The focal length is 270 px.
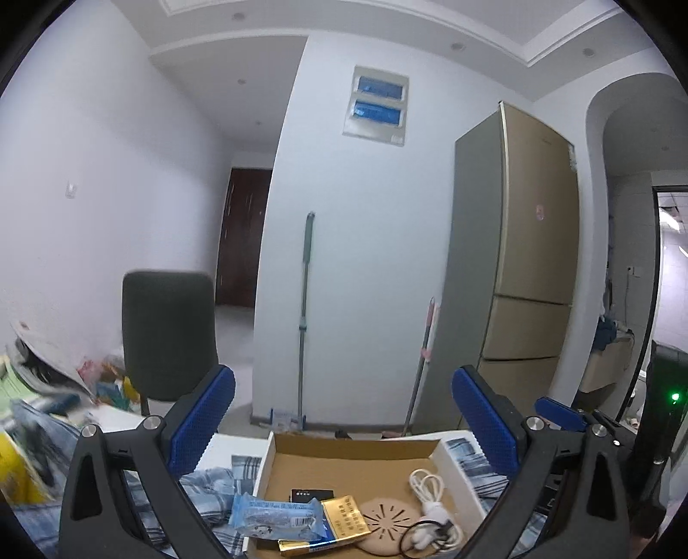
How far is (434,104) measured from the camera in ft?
3.909

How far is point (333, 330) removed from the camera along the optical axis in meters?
1.320

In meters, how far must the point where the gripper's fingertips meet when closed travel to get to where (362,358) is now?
1.273

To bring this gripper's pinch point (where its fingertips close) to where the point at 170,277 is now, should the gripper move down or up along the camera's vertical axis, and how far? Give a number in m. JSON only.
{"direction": "up", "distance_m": 0.076}

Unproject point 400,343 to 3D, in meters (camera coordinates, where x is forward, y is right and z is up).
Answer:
(1.367, 0.304, -0.284)

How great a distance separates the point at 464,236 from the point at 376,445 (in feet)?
3.562

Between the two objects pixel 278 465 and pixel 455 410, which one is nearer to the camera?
pixel 278 465

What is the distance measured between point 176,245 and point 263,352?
77.09 inches

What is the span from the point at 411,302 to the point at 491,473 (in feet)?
3.621

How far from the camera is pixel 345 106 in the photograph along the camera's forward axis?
116.1cm

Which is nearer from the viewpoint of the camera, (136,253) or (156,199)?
(136,253)

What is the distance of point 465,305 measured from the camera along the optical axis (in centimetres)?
108.8

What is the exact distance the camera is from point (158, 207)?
1.932 metres

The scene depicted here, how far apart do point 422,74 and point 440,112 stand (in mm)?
293

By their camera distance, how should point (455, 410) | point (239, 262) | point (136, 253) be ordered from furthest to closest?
point (239, 262), point (136, 253), point (455, 410)

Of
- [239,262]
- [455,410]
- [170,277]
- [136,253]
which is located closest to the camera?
[170,277]

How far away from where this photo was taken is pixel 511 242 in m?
0.825

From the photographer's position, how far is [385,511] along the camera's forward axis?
21.5 cm

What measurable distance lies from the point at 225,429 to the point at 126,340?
2.673 feet

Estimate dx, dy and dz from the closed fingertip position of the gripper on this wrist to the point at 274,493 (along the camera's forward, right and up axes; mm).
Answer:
(104, -81, -203)

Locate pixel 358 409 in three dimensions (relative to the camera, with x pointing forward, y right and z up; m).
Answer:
(1.404, 0.086, -0.681)

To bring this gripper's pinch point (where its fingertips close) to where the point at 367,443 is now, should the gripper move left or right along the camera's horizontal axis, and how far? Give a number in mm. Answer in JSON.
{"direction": "right", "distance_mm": 32}

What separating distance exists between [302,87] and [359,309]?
125.3cm

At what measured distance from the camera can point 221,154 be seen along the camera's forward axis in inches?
120.06

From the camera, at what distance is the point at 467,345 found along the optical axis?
1.027m

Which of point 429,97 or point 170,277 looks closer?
point 170,277

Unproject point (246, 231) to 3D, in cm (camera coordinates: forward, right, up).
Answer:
(368.3, -145.3, 88.1)
